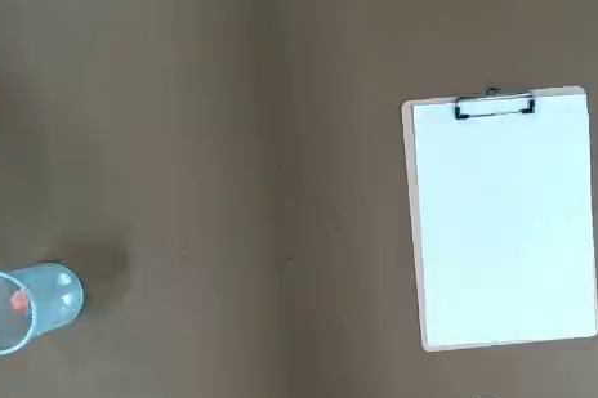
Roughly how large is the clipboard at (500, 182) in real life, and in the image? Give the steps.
Physical size ≈ 31.6 cm
Edges: (492, 89), (514, 343)
Apparent size = √((514 - 492)² + (343 - 89)²) = 255 px
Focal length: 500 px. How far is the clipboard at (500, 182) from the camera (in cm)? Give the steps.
Distance from the camera = focal length · physical size / apparent size = 500 · 31.6 / 255 = 62.0 cm
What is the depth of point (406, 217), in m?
0.615
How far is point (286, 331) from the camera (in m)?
0.623
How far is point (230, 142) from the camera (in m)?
0.609
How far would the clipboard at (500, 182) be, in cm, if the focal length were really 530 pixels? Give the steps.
Distance from the camera = focal length · physical size / apparent size = 530 · 31.6 / 255 = 65.7 cm
